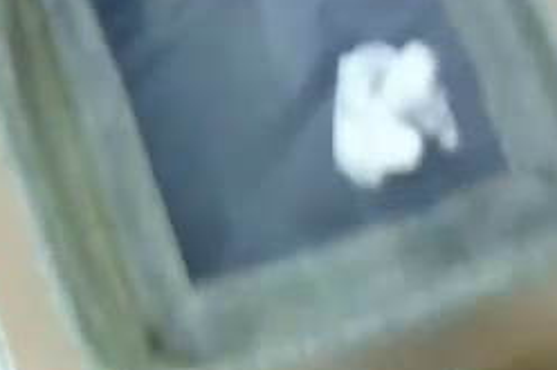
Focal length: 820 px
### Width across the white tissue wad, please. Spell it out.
five centimetres

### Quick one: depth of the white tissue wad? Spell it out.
thirty-four centimetres

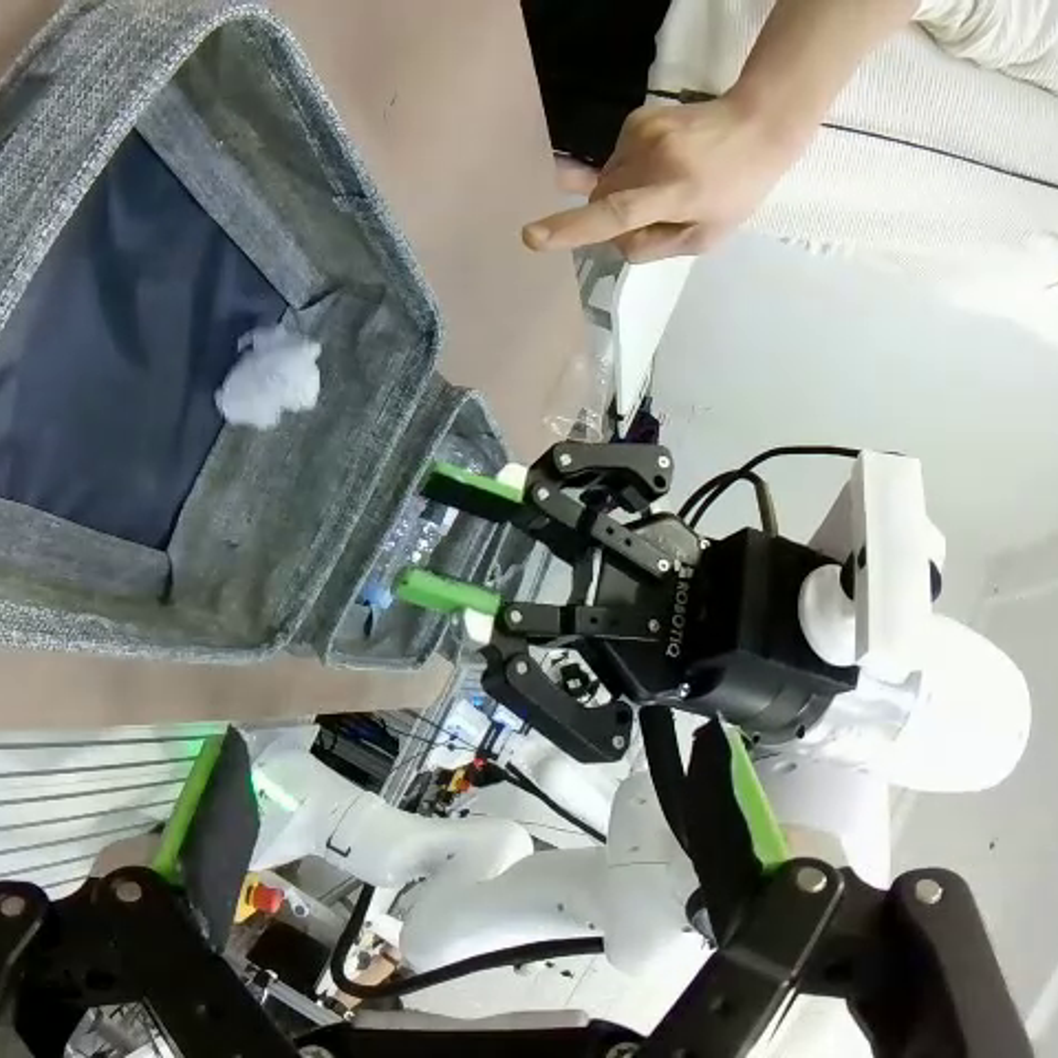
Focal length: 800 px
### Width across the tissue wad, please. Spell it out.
five centimetres

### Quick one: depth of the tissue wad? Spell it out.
forty-five centimetres

